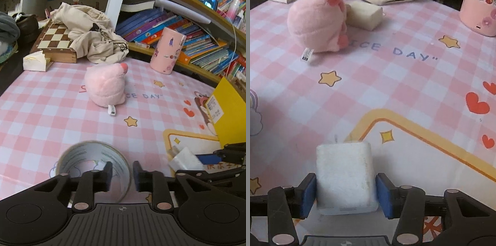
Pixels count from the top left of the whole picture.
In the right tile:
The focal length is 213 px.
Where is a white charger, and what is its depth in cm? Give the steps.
Location: (343, 171)
Edge pixels: (344, 142), (348, 214)
Size in pixels = sqrt((348 - 344)**2 + (214 - 142)**2) = 72 px
Actual size ~ 4.8 cm
Depth = focal length * actual size / size in pixels = 213 * 4.8 / 72 = 14.2 cm
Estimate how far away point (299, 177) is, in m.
0.18
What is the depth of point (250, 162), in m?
0.19
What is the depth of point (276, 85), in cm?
24.0
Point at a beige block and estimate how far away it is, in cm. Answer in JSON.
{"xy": [365, 14], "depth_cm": 28.1}
